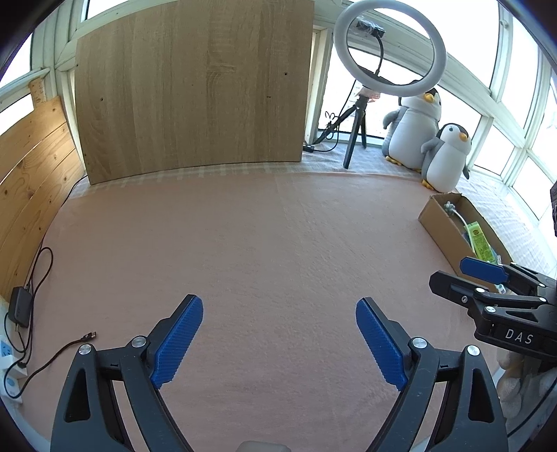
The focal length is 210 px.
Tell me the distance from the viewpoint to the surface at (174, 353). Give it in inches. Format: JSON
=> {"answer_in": 2.8}
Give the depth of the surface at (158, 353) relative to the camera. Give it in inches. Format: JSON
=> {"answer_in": 2.4}
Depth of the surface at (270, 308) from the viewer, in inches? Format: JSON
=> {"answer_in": 9.8}
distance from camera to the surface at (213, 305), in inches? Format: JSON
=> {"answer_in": 9.6}
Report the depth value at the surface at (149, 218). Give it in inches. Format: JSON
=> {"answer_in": 12.9}
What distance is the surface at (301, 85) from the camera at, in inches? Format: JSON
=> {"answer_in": 14.6}
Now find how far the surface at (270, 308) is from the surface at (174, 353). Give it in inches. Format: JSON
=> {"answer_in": 7.3}
